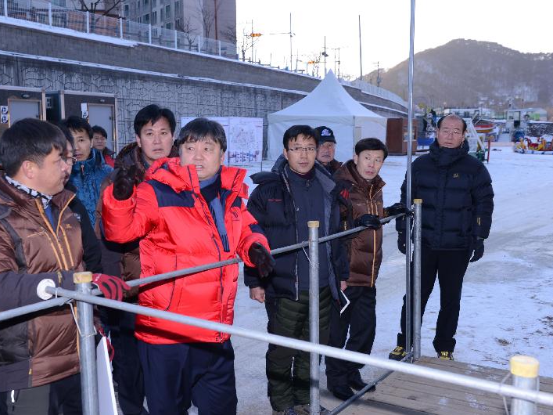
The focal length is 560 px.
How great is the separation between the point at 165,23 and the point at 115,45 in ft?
152

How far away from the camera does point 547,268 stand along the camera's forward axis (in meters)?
7.81

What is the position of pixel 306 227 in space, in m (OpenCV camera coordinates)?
(0.20, 0.13, 3.71)

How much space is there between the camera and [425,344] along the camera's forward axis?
201 inches

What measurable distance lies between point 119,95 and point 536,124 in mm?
71656

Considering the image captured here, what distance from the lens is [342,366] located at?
407 cm

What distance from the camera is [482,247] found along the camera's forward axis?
4.62 m

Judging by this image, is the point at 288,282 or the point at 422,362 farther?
the point at 422,362

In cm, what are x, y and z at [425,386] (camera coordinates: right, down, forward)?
(104, 125, 392)

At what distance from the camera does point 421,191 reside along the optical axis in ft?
15.4

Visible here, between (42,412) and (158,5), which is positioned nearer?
(42,412)

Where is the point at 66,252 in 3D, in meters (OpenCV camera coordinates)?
(-0.85, 0.18, 2.24)

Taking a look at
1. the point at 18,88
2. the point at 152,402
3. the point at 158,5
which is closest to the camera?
the point at 152,402

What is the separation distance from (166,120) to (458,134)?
245cm

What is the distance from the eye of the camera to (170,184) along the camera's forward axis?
2.52m

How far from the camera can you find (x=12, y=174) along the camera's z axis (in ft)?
7.16

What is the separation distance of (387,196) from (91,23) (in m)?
13.4

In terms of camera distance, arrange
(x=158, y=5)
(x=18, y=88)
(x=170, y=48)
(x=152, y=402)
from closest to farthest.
(x=152, y=402) < (x=18, y=88) < (x=170, y=48) < (x=158, y=5)

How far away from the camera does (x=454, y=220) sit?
4.55m

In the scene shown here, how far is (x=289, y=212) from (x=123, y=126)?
18.2 m

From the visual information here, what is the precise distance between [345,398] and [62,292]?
9.11 ft

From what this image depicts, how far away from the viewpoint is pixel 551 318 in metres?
5.78

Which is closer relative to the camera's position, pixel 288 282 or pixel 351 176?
pixel 288 282
